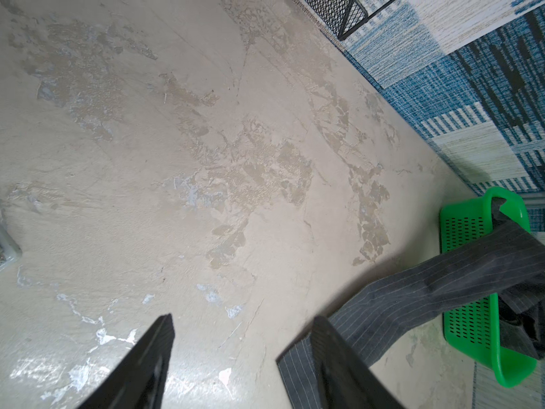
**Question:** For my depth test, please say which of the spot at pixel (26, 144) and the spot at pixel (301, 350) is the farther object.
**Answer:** The spot at pixel (301, 350).

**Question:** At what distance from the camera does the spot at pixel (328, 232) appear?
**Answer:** Roughly 39.8 cm.

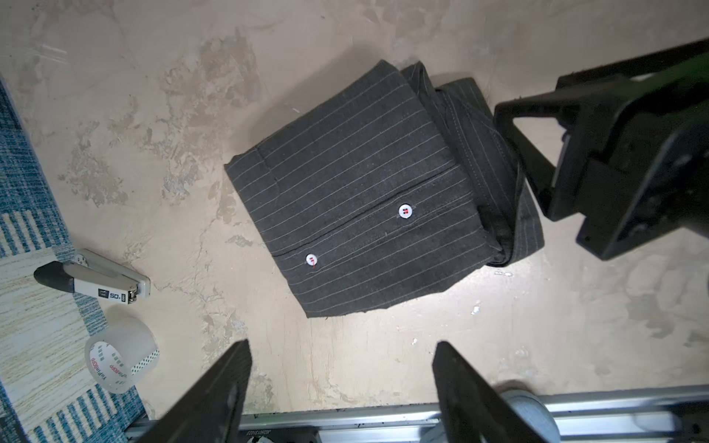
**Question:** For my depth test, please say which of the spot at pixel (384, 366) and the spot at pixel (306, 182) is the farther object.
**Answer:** The spot at pixel (384, 366).

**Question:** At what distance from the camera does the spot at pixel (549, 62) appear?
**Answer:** Roughly 22.4 cm.

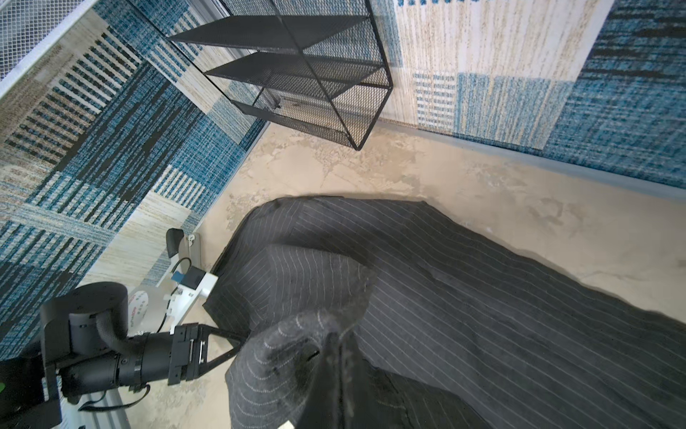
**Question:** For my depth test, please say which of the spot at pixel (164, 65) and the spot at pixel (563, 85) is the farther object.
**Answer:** The spot at pixel (164, 65).

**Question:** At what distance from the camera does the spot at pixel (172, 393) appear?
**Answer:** Roughly 44.0 cm.

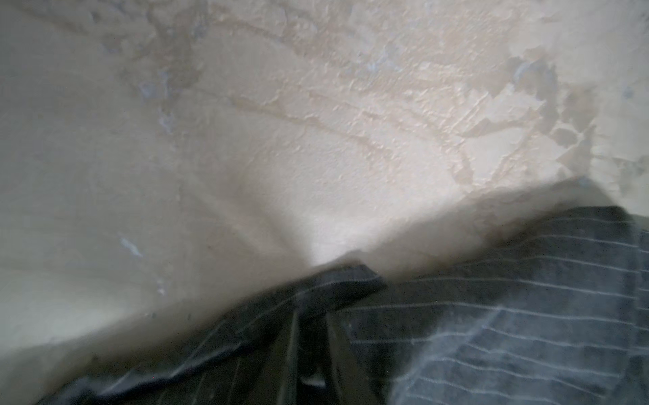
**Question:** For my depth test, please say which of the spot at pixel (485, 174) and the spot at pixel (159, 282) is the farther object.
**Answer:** The spot at pixel (485, 174).

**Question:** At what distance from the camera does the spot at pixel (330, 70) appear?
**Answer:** Roughly 9.1 cm.

